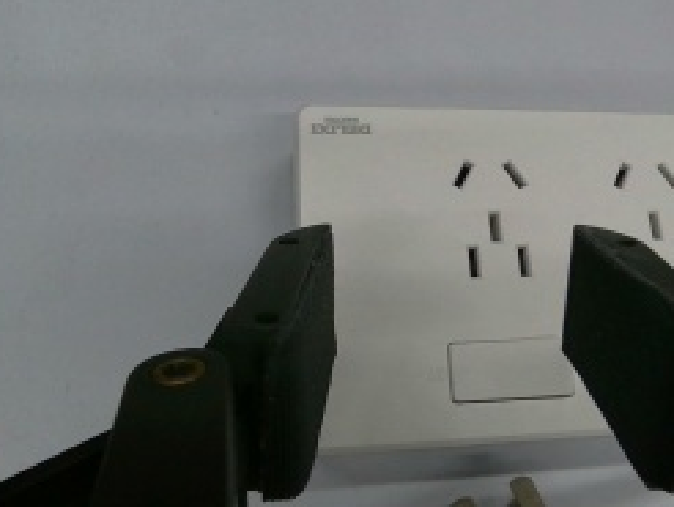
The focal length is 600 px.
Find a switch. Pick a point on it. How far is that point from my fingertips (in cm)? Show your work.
Where the fingertips would meet: at (465, 303), depth ≈ 11.2 cm
Switch: at (505, 371), depth ≈ 13.6 cm
Ahead = object depth - fingertip depth = 13.6 - 11.2 = 2.4 cm
Right of the fingertips ≈ 1.2 cm
Down from the fingertips ≈ 1.7 cm
Total distance = sqrt(ahead^2 + right^2 + down^2) = sqrt(2.4^2 + 1.2^2 + 1.7^2) = 3.2 cm
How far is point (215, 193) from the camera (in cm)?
16.3
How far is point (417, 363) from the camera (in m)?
0.134
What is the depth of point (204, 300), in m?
0.155
